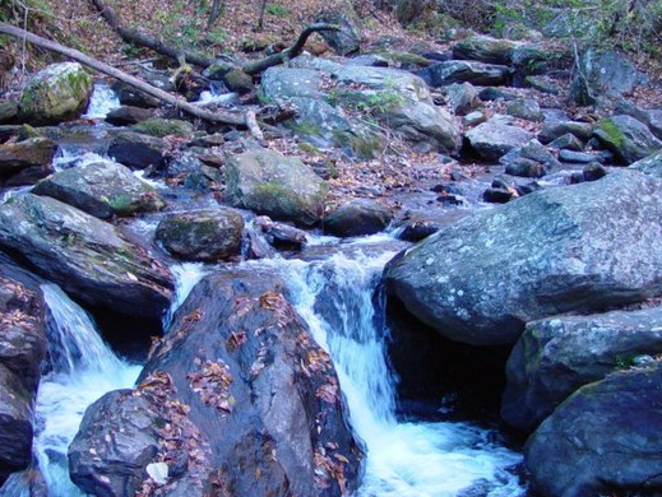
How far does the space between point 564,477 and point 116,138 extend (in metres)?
7.94

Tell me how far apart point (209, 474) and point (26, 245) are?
327 centimetres

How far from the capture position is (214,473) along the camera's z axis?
5483mm

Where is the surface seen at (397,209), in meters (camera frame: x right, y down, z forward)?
(0.84, -0.50, 10.27)

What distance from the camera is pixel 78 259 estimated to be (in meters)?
7.34

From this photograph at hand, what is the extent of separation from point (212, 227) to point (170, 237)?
0.46 meters

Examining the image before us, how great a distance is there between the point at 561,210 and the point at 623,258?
63 cm

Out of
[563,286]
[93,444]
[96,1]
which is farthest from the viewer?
[96,1]

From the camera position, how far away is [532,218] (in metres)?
7.21

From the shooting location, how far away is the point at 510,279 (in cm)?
694

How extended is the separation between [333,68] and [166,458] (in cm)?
1031

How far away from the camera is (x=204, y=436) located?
5689 mm

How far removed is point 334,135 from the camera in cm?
1240

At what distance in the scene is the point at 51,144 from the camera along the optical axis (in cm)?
1042

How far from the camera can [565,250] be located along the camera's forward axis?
6.81 meters

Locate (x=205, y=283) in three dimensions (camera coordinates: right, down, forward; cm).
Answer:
(-113, 32, 707)

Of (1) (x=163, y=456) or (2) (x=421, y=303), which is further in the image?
(2) (x=421, y=303)

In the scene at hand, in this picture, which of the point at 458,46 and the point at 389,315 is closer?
the point at 389,315

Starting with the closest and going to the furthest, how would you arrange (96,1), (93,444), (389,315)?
(93,444) → (389,315) → (96,1)

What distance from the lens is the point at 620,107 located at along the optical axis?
15.1 m

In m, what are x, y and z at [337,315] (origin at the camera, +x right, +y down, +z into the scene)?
(0.06, 0.66, 7.88)

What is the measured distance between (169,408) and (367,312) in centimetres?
277

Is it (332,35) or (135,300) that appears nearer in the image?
(135,300)
